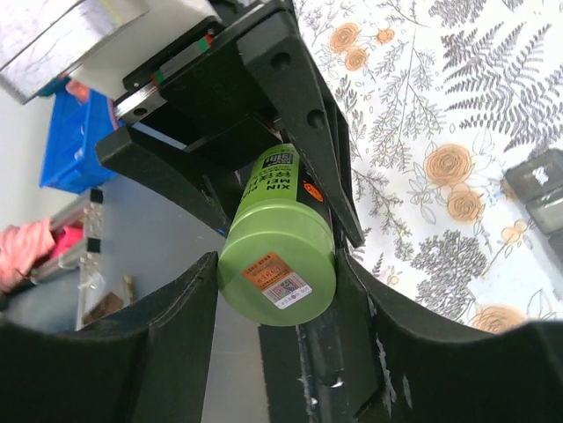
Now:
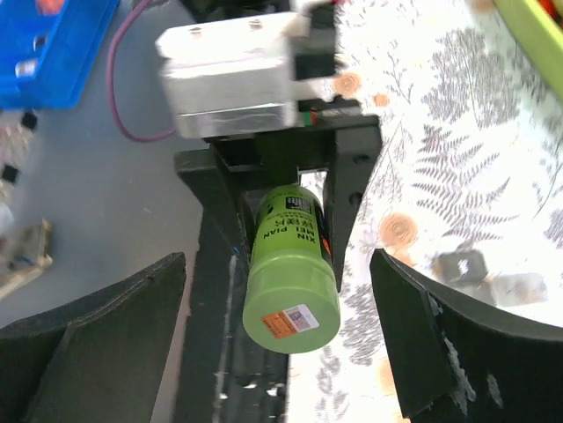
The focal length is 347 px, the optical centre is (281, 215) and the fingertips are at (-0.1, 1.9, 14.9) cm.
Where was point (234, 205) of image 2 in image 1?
[193, 182]
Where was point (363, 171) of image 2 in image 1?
[299, 78]
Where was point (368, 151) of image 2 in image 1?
[281, 46]
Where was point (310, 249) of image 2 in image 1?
[282, 196]
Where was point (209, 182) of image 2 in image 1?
[144, 164]
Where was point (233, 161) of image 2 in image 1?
[186, 140]
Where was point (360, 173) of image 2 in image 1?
[296, 82]
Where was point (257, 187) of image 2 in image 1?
[242, 162]
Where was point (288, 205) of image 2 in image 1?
[265, 165]
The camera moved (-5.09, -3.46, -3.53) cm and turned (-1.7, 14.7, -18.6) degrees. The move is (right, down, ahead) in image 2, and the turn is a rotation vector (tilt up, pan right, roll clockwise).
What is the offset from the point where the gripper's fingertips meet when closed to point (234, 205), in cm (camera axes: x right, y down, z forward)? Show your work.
Match in image 1: (193, 182)
Lens distortion: small
Corrected for the turn = (193, 182) rotated by (1.7, -14.7, 18.6) degrees = (110, 123)
Shift in x = 110 - 234 = -124 px
Pixels from centre = 110 - 281 = -171 px
Depth = (focal length · move right - pixels from centre · move ahead) / shift = (347 · (-5.09) - (-171) · (-3.53)) / (-124) = (-1766.23 - 603.63) / (-124) = -2369.86 / (-124) = 19.1 cm
Right of the camera = (x - centre x) · depth / focal length = (234 - 281) · 19.1 / 347 = -2.6 cm
Down from the camera = (y - centre y) · depth / focal length = (205 - 215) · 19.1 / 347 = -0.6 cm
Offset = (right, down, depth) - fingertips = (-2.6, -0.6, 19.1) - (-0.1, 1.9, 14.9) = (-2.5, -2.5, 4.2) cm
Between the fingers? no
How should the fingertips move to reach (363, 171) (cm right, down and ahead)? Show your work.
Match in image 1: (299, 78)
Lens distortion: small
Corrected for the turn = (299, 78) rotated by (1.7, -14.7, 18.6) degrees = (256, 64)
Shift in x = 256 - 363 = -107 px
Pixels from centre = 256 - 281 = -25 px
Depth = (focal length · move right - pixels from centre · move ahead) / shift = (347 · (-5.09) - (-25) · (-3.53)) / (-107) = (-1766.23 - 88.25) / (-107) = -1854.48 / (-107) = 17.3 cm
Right of the camera = (x - centre x) · depth / focal length = (363 - 281) · 17.3 / 347 = 4.1 cm
Down from the camera = (y - centre y) · depth / focal length = (171 - 215) · 17.3 / 347 = -2.2 cm
Offset = (right, down, depth) - fingertips = (4.1, -2.2, 17.3) - (-0.1, 1.9, 14.9) = (4.2, -4.1, 2.4) cm
Between the fingers? no
